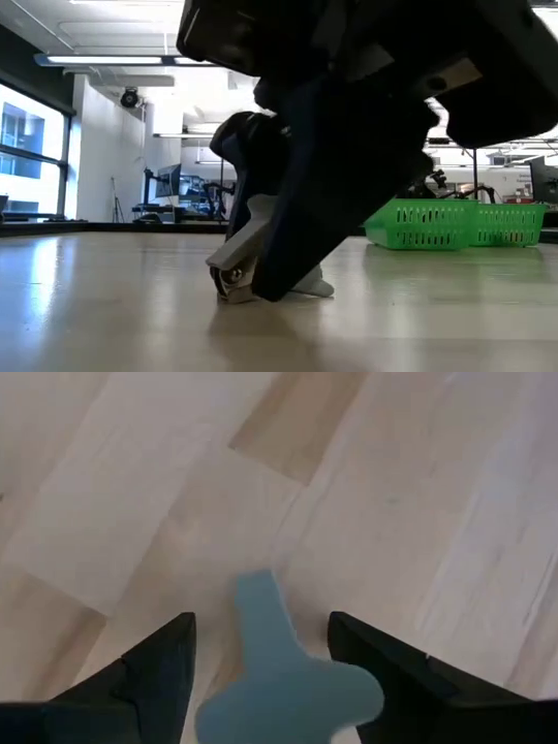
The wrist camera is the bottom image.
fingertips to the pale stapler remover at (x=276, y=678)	3.9 cm
